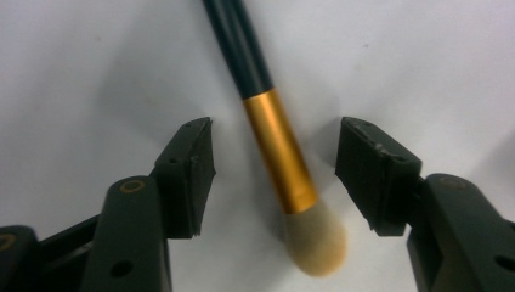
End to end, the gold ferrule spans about 4.5 cm.
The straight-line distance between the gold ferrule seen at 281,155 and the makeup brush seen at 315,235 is 3.3 cm.
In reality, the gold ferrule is 1.3 cm wide.
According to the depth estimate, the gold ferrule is 9.1 cm from the camera.
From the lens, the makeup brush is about 9.7 cm away.
